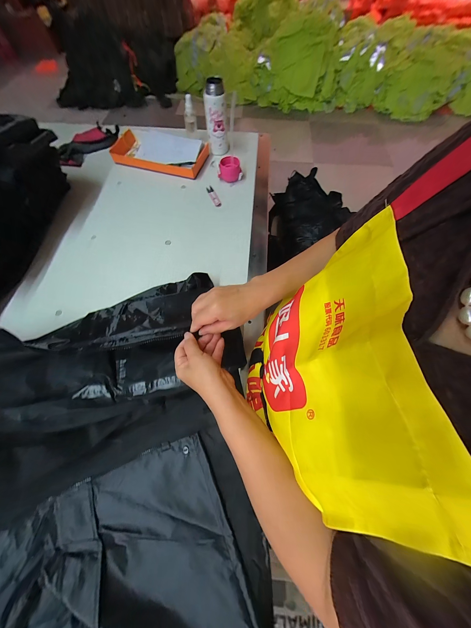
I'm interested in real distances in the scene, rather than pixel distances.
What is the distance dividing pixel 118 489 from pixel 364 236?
54.7 centimetres

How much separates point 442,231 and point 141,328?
1.270 ft

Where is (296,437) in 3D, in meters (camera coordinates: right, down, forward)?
(0.058, 0.118, 0.197)

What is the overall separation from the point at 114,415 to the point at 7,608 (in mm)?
266

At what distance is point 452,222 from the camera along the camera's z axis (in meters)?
0.151

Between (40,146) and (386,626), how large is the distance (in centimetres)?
97.8

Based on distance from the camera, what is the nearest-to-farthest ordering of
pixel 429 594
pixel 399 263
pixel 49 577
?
1. pixel 429 594
2. pixel 399 263
3. pixel 49 577

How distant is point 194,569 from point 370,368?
43.5 centimetres

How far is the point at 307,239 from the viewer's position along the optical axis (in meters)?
1.182

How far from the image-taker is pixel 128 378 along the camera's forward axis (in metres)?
0.405

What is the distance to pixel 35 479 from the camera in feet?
1.139

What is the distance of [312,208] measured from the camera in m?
1.152

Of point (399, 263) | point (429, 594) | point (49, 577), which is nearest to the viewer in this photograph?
point (429, 594)

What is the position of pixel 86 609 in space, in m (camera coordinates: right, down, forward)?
(-0.211, 0.419, 0.292)

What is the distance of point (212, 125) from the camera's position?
679 mm

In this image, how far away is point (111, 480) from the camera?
371mm

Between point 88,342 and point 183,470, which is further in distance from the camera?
point 183,470

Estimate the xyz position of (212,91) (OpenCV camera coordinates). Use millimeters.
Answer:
(-66, -639, 592)

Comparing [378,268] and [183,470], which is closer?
[378,268]

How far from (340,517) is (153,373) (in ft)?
1.147

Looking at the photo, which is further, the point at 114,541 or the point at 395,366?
the point at 114,541

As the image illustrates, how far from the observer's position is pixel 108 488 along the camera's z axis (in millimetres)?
367

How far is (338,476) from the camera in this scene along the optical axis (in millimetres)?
151
